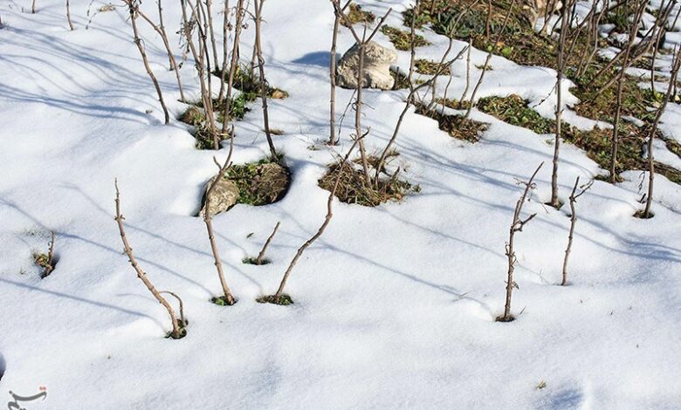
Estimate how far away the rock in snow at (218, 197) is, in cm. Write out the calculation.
Endpoints: (203, 196), (239, 196)
Physical size ≈ 21.9 cm
Size in the image = 239 − 203 = 36 px
Focal length ≈ 640 px
Depth = focal length × physical size / size in the image = 640 × 21.9 / 36 = 389.3 cm
